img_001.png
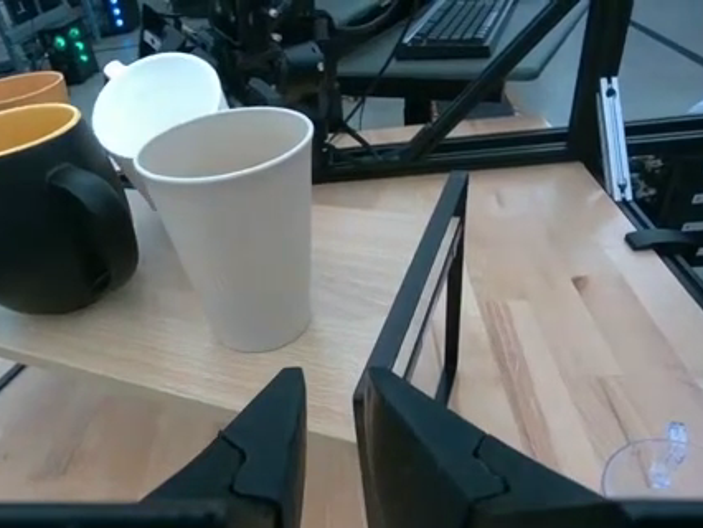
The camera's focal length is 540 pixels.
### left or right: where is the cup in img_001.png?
Left

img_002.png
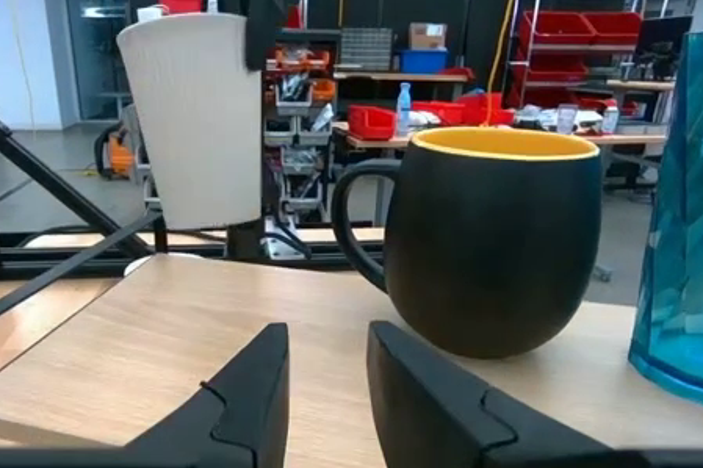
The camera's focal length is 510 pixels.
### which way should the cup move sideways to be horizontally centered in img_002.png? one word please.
Right

